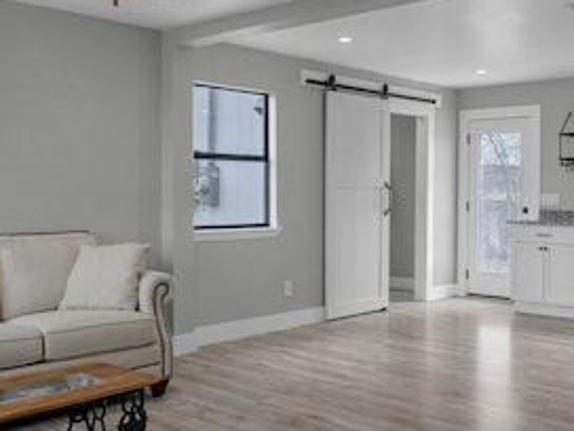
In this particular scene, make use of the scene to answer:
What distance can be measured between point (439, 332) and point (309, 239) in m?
1.50

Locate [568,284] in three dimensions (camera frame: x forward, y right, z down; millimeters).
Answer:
(6643, 2789, 679)

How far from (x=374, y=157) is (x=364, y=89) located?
2.28ft

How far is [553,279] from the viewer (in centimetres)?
675

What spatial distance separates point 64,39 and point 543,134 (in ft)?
16.1

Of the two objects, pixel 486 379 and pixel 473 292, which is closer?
pixel 486 379

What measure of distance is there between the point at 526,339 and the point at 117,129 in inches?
146

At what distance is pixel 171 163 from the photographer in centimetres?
554

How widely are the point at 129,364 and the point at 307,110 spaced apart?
308 centimetres

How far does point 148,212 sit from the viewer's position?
563 centimetres

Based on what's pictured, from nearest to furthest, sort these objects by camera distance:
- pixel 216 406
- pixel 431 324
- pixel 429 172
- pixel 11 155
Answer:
pixel 216 406 → pixel 11 155 → pixel 431 324 → pixel 429 172

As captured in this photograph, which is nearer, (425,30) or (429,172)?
(425,30)

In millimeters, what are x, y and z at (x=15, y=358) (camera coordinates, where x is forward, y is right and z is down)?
(4005, -1415, 757)

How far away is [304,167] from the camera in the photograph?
21.7 ft

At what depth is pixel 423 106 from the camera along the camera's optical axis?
7.77 meters

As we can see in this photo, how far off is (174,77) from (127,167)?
78 centimetres

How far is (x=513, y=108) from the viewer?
7672mm

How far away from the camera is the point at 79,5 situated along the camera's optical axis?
4967 mm

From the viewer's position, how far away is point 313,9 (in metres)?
4.50

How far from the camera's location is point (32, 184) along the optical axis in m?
5.05

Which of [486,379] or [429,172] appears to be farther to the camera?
[429,172]

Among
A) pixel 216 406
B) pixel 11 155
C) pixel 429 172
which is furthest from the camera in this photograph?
pixel 429 172

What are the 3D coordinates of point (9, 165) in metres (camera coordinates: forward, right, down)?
(4.95, -1.79, -0.33)
